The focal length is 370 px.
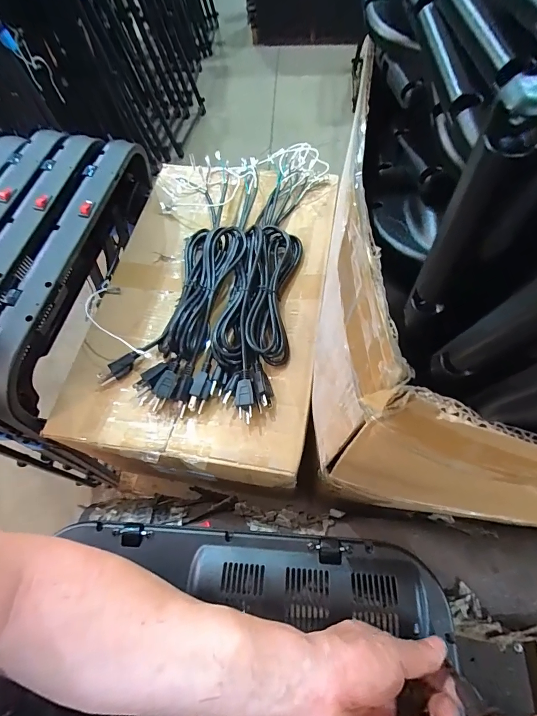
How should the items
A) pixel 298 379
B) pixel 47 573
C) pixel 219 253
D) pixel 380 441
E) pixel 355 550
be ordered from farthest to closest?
pixel 219 253, pixel 298 379, pixel 355 550, pixel 47 573, pixel 380 441

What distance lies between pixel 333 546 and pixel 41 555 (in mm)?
291

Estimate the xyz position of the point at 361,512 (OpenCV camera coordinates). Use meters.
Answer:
(0.130, 0.218, 0.515)

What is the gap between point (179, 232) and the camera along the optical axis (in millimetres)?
642

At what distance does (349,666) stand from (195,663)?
120mm

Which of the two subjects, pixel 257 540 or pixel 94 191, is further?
pixel 94 191

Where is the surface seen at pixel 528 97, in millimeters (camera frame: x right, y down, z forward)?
(65, -65, 91)

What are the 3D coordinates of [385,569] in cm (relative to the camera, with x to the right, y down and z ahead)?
(12.7, 23.1, 39.9)

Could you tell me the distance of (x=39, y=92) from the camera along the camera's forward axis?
1626 mm

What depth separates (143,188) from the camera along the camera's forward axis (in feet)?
2.276

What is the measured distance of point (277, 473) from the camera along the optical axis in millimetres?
443

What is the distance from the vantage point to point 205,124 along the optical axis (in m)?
2.306

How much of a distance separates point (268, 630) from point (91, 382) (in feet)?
1.246

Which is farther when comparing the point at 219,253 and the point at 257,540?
the point at 219,253

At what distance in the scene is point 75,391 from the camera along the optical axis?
515mm

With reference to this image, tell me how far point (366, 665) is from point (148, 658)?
16.9 cm

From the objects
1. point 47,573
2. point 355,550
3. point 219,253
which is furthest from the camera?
point 219,253

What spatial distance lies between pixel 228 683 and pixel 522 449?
270 millimetres

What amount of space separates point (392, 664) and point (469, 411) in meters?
0.246

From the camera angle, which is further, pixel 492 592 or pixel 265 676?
pixel 492 592

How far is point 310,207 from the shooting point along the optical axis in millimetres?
646

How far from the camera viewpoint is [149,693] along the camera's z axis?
10.74 inches

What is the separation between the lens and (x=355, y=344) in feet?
0.842
